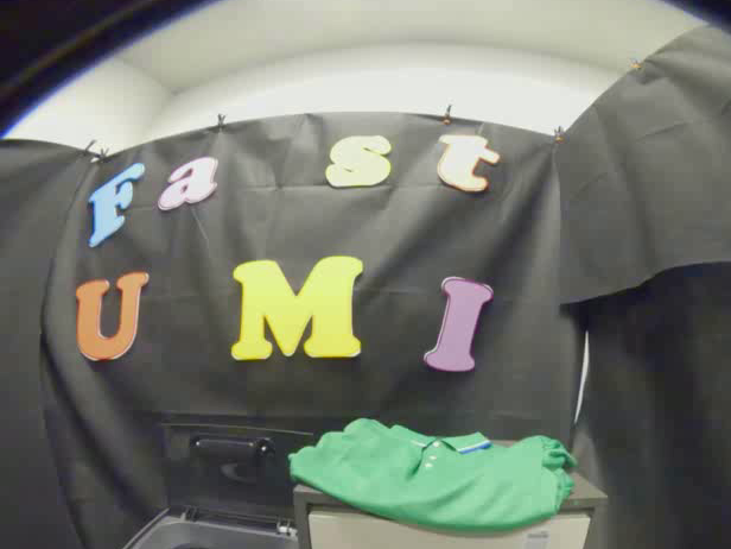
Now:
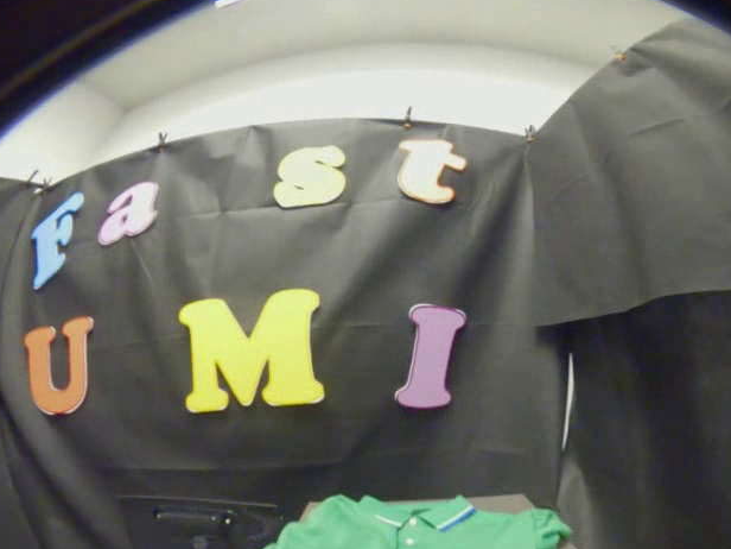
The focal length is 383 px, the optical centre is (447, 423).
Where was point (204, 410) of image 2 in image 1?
[248, 358]
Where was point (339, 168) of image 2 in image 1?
[385, 155]
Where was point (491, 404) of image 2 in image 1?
[512, 373]
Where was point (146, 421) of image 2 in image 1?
[189, 368]
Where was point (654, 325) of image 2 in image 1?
[660, 300]
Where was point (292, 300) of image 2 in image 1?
[338, 265]
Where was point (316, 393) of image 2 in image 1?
[353, 348]
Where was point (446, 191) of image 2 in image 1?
[480, 181]
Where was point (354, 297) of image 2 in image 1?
[393, 267]
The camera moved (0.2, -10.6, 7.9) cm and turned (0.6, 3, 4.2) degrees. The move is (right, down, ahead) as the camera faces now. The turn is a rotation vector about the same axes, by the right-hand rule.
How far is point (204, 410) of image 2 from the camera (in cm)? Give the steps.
Match in image 1: (248, 358)
Lens distortion: too large to triangulate
Estimated depth ≈ 82.1 cm
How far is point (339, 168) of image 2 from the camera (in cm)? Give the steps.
Match in image 1: (385, 155)
Lens distortion: too large to triangulate
Estimated depth ≈ 77.9 cm
